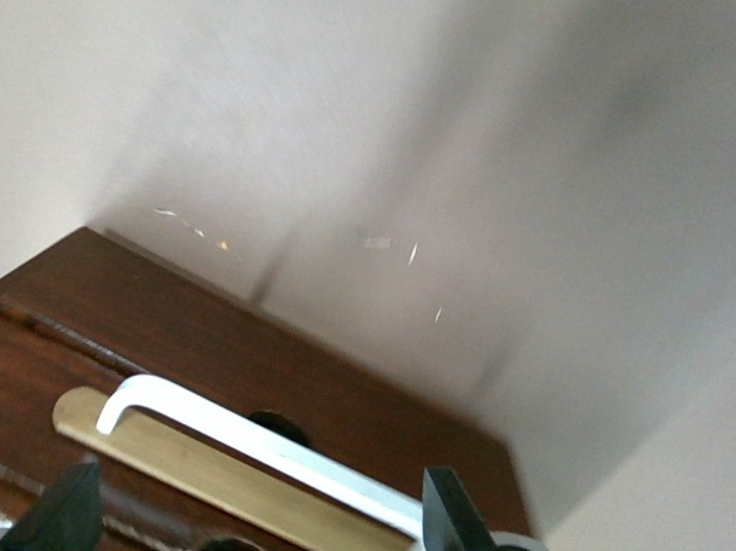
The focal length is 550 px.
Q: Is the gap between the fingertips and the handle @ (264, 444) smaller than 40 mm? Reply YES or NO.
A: NO
